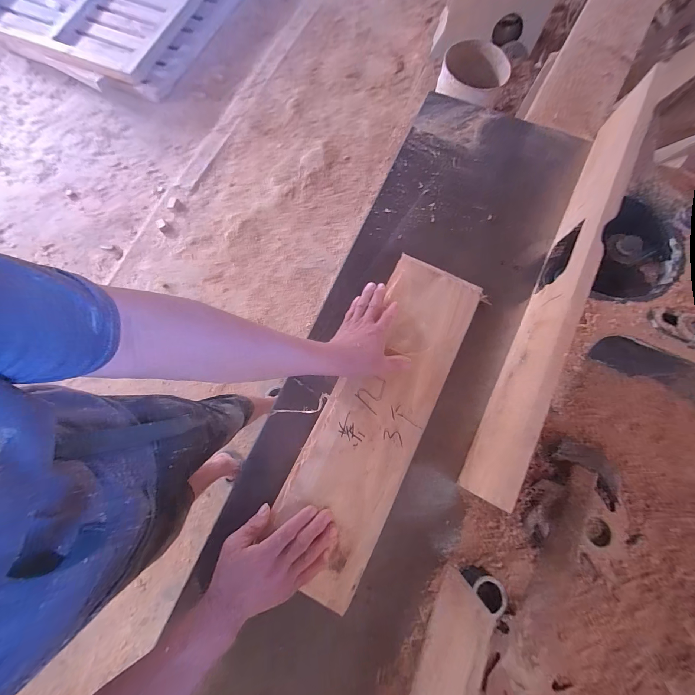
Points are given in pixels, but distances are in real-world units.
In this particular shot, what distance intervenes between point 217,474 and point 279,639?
725mm

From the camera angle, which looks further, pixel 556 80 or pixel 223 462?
pixel 223 462

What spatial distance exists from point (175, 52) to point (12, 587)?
2725mm

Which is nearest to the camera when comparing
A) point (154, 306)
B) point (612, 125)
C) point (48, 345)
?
point (48, 345)

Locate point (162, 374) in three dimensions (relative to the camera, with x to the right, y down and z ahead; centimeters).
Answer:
(-19.1, 2.8, 30.7)

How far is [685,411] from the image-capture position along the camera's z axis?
0.477 m

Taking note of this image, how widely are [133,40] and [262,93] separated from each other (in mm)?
819

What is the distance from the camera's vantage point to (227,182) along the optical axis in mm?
1572

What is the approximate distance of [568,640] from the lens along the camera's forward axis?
0.392m

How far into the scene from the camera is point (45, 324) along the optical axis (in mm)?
202

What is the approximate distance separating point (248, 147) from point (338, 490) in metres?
1.875

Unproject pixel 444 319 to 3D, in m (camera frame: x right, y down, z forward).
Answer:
(0.162, -0.047, 0.493)

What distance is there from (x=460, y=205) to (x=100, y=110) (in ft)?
7.710

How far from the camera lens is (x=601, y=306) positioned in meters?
0.394

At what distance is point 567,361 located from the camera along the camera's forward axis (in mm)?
371

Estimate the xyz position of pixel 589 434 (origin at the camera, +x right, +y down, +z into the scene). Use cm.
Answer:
(37.9, 13.7, 46.5)

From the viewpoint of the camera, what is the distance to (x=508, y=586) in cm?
41.2

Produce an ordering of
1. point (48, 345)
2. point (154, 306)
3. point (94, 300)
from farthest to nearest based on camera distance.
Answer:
point (154, 306) → point (94, 300) → point (48, 345)

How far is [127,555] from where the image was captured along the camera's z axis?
1.405 feet

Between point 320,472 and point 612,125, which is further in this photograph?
point 612,125

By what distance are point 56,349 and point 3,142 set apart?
256.8cm

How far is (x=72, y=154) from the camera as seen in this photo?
5.526ft

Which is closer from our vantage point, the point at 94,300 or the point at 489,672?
the point at 94,300
